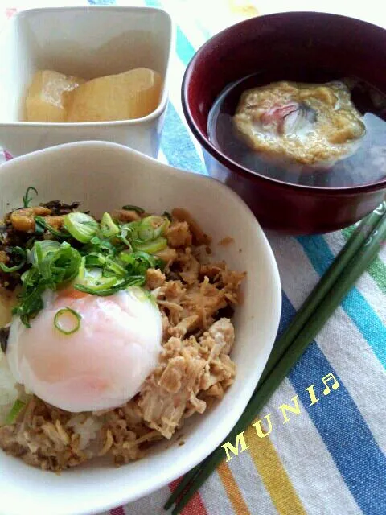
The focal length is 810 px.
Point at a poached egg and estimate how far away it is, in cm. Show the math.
Pixel: (87, 350)
Edges: (11, 369), (161, 329)
Apparent size = sqrt((161 - 11)**2 + (369 - 329)**2) = 155 px
True size ~ 5.5 cm
Depth = focal length * true size / apparent size = 810 * 5.5 / 155 = 28.7 cm
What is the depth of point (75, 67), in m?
0.399
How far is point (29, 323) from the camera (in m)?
0.291
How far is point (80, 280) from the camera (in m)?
0.294
